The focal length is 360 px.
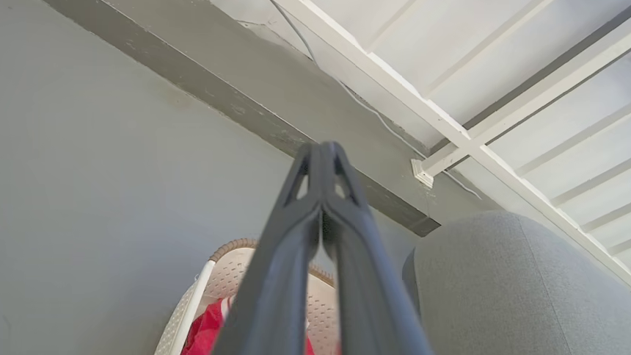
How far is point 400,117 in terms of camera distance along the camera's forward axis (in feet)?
3.51

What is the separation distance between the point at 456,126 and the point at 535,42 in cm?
31.9

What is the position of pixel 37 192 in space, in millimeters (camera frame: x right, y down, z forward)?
(-353, 20, 445)

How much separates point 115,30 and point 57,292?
0.45 meters

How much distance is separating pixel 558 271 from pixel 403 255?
36.2 centimetres

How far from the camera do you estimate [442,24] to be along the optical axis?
0.86 metres

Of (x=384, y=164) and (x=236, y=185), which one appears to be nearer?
(x=236, y=185)

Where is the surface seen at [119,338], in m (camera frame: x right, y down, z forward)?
(-0.231, 0.189, 0.435)

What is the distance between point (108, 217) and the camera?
0.49m

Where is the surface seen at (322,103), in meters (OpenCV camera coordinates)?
(0.018, -0.185, 0.884)

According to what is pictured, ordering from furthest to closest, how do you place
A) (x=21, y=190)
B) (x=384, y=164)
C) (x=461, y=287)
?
(x=384, y=164), (x=461, y=287), (x=21, y=190)

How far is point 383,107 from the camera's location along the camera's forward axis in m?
1.05

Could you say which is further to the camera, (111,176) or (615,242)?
(615,242)

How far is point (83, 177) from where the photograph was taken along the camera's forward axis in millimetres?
491

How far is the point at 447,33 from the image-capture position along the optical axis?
2.859ft

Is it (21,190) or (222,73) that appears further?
(222,73)

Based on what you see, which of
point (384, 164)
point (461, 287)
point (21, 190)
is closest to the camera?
point (21, 190)

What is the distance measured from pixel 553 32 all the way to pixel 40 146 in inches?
44.02

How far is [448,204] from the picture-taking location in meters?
1.04

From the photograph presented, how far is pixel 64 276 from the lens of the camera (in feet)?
1.39

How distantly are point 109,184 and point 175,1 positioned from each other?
42.7cm

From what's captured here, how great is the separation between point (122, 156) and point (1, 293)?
231 millimetres

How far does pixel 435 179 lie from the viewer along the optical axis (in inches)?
42.23
